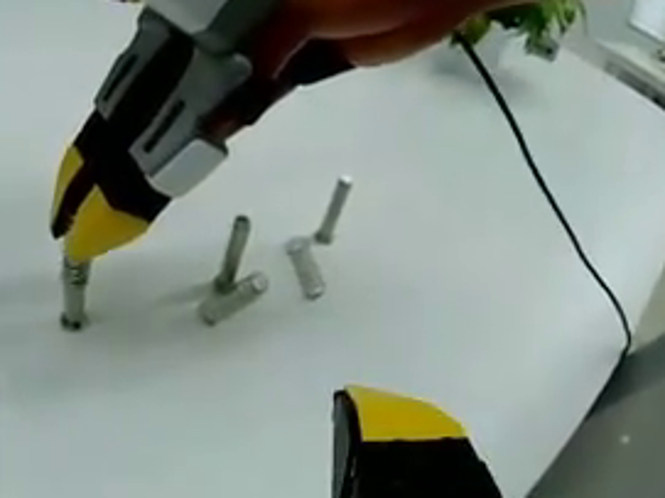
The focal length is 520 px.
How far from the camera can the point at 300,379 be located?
1.028 ft

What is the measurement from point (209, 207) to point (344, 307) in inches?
5.46

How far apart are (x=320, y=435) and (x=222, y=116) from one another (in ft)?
0.616

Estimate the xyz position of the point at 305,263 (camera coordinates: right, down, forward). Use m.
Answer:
(-0.020, 0.011, 0.386)

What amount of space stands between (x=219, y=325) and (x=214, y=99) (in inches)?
6.81

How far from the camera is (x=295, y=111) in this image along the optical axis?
0.609m

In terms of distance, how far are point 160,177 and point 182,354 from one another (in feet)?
0.441

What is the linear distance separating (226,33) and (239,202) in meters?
0.257

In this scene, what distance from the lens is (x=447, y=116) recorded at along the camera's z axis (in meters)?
0.763

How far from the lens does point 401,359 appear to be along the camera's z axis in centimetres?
35.4

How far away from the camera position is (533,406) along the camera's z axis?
356mm

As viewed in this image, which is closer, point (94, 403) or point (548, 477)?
point (94, 403)

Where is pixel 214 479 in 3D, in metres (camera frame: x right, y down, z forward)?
(-0.052, 0.120, 0.244)

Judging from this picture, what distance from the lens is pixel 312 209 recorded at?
45.9 cm

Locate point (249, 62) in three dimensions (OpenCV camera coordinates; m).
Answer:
(-0.031, -0.072, 0.189)

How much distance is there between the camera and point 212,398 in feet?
0.921

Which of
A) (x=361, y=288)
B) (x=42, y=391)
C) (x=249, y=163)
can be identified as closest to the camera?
(x=42, y=391)

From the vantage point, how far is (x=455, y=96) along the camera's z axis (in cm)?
85.6

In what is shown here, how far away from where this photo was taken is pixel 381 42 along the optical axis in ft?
0.733

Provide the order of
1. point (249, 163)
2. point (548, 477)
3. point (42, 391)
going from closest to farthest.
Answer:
1. point (42, 391)
2. point (548, 477)
3. point (249, 163)

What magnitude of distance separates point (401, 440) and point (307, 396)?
216 mm

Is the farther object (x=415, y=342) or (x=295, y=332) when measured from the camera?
(x=415, y=342)

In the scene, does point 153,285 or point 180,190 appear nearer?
point 180,190
